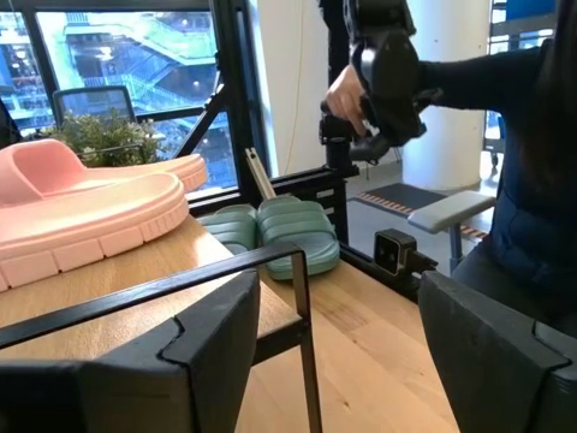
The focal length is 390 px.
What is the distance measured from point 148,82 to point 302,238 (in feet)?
10.504

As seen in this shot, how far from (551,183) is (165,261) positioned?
0.493 m

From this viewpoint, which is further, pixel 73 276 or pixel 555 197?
pixel 555 197

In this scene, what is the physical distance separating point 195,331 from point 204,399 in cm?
1.2

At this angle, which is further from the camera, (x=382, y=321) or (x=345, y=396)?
(x=382, y=321)

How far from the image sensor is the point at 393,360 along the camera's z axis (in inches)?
13.62

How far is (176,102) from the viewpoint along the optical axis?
3394mm

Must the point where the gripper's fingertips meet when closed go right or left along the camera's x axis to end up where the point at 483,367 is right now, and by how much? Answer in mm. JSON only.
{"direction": "right", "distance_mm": 22}

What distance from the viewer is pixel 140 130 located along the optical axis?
587mm

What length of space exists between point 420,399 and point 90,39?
3.522 m

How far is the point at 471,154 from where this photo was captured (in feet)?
11.030

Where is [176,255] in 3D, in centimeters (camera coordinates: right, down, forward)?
(-6.9, 2.4, 24.3)

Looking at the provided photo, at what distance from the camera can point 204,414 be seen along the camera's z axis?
6.3 centimetres

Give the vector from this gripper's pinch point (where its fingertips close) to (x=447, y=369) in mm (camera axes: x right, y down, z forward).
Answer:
(21, 15, -21)

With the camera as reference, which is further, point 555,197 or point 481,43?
point 481,43

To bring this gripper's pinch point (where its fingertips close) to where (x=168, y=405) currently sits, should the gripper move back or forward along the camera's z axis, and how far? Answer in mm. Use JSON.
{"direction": "back", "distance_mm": 57}

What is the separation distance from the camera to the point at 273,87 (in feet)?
10.120

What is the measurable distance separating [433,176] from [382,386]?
3.489 metres

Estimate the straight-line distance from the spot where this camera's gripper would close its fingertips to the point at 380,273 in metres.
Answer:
0.392

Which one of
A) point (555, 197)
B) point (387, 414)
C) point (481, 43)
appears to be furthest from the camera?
point (481, 43)

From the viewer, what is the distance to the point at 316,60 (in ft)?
10.511

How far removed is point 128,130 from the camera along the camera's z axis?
57.5 centimetres

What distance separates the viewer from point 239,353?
8.1cm

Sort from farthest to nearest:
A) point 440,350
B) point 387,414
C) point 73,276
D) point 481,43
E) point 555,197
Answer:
point 481,43 → point 555,197 → point 387,414 → point 73,276 → point 440,350

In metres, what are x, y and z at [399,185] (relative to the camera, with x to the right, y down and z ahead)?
(1.087, -0.299, 3.753)

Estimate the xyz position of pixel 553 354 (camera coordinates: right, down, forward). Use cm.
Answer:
(4.2, 2.2, 5.9)

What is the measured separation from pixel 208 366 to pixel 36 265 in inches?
8.15
